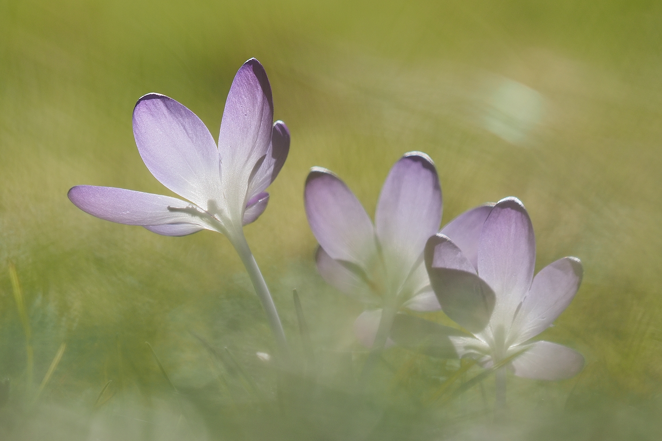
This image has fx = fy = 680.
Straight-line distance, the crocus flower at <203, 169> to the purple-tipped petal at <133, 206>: 2 cm.
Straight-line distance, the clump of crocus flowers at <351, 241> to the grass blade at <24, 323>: 8 cm.
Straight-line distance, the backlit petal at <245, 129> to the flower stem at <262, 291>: 4 cm.
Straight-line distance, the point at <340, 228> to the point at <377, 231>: 1 cm.
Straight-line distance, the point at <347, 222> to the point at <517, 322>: 5 cm.
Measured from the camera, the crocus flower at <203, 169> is 16 cm away.
